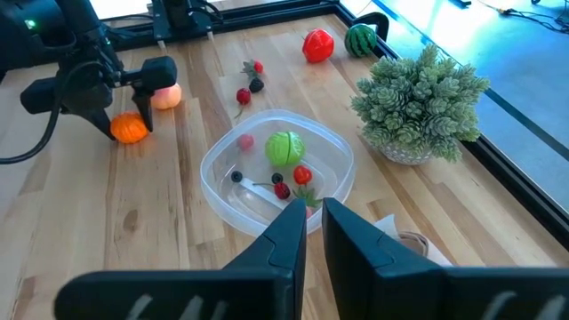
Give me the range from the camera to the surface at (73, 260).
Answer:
It's 32.5 cm away.
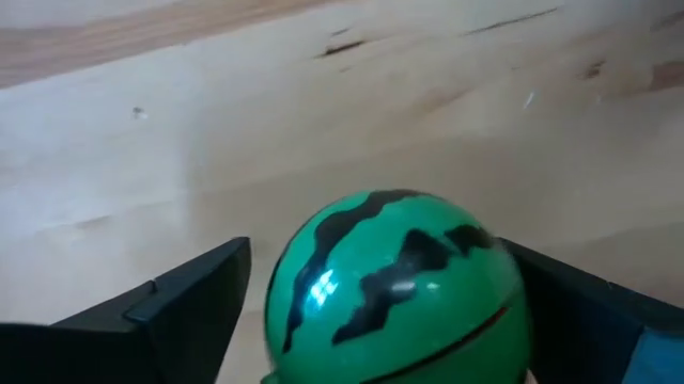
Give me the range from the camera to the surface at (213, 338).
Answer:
It's 8.2 cm away.
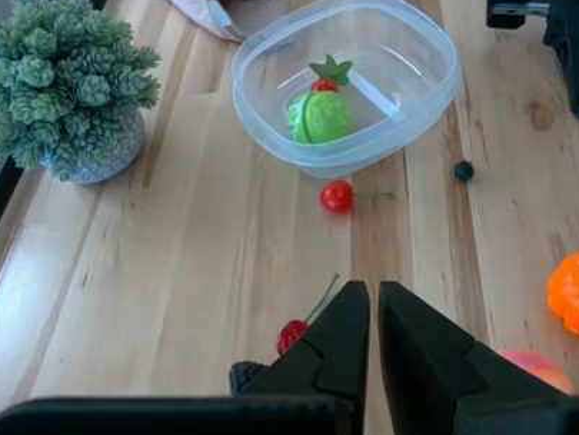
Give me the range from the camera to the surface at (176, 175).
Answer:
It's 42.1 cm away.
